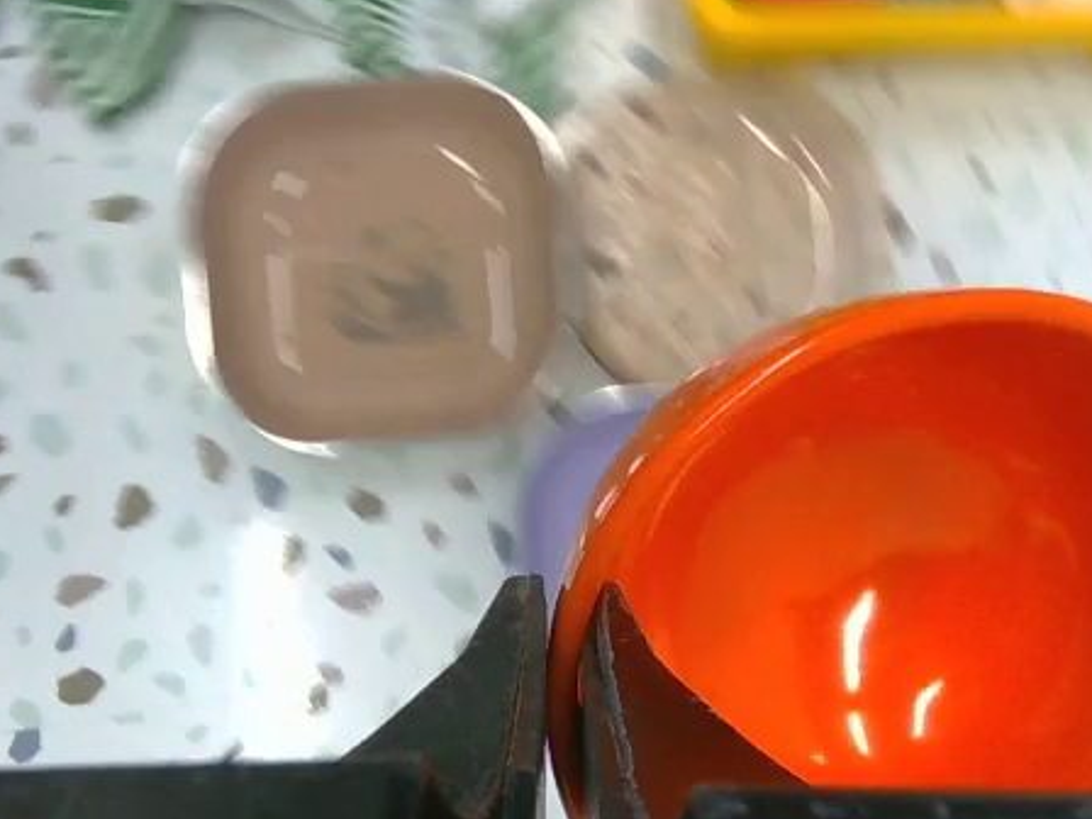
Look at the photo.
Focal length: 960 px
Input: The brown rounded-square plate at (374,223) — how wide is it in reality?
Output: 14.3 centimeters
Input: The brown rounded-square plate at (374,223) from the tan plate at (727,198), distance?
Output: 15.6 centimeters
